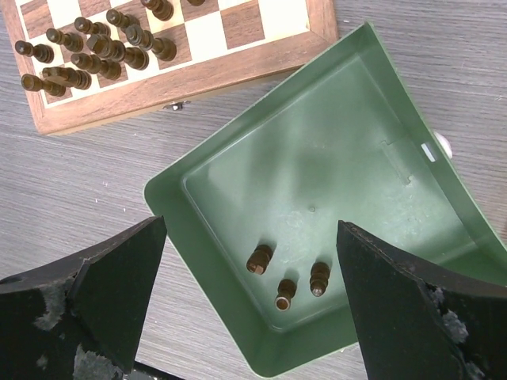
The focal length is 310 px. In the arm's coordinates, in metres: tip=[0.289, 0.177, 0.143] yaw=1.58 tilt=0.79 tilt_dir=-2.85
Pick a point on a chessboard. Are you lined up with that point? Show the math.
Chessboard: at (234, 43)
Spot straight below the gripper: (290, 193)
Offset right in the image: about -0.041 m
Offset up in the image: about 0.118 m
Image right, in the arm's axes = (cos(yaw), sin(yaw)) = (cos(1.58), sin(1.58)) = (-0.009, 1.000)
Image up, in the arm's axes = (-sin(yaw), cos(yaw)) = (-1.000, -0.009)
Move = offset right * image right + offset up * image up = -0.041 * (-0.009, 1.000) + 0.118 * (-1.000, -0.009) = (-0.118, -0.042) m
Target = tip + move = (0.289, 0.177) + (-0.118, -0.042) = (0.171, 0.135) m
Length of the move = sqrt((-0.118)^2 + (-0.042)^2) = 0.125 m
Lined up (within 0.02 m)? 0.125 >= 0.02, so no
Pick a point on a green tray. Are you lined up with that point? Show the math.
Green tray: at (337, 146)
Spot straight below the gripper: (290, 193)
Offset right in the image: about 0.037 m
Offset up in the image: about 0.041 m
Image right, in the arm's axes = (cos(yaw), sin(yaw)) = (cos(1.58), sin(1.58)) = (-0.009, 1.000)
Image up, in the arm's axes = (-sin(yaw), cos(yaw)) = (-1.000, -0.009)
Move = offset right * image right + offset up * image up = 0.037 * (-0.009, 1.000) + 0.041 * (-1.000, -0.009) = (-0.041, 0.037) m
Target = tip + move = (0.289, 0.177) + (-0.041, 0.037) = (0.248, 0.214) m
Length of the move = sqrt((-0.041)^2 + 0.037^2) = 0.055 m
Lined up (within 0.02 m)? 0.055 >= 0.02, so no
